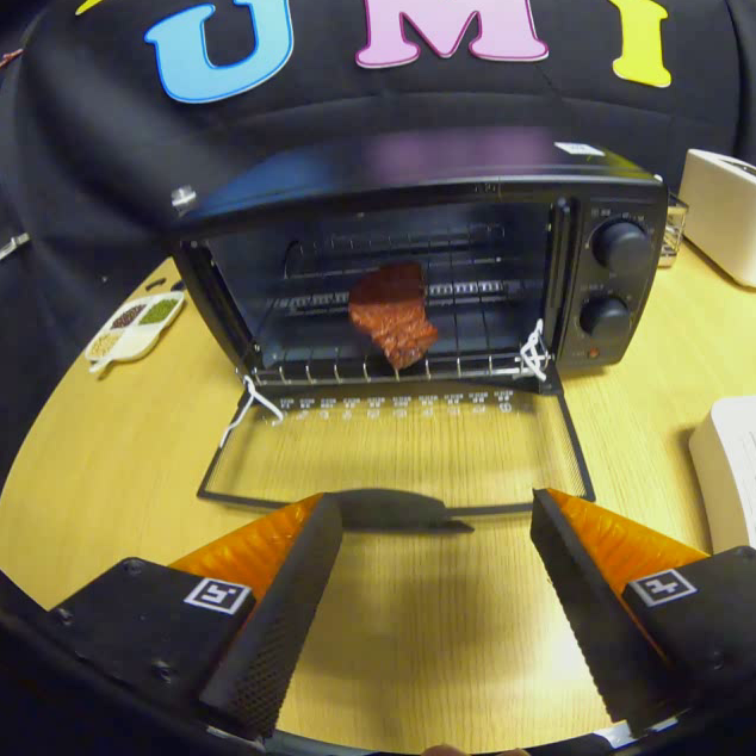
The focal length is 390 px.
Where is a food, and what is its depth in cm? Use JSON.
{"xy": [389, 318], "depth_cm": 27.0}
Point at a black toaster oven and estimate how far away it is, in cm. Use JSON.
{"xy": [532, 307], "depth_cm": 29.6}
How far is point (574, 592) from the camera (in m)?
0.085
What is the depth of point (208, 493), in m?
0.246
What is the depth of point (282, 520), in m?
0.117
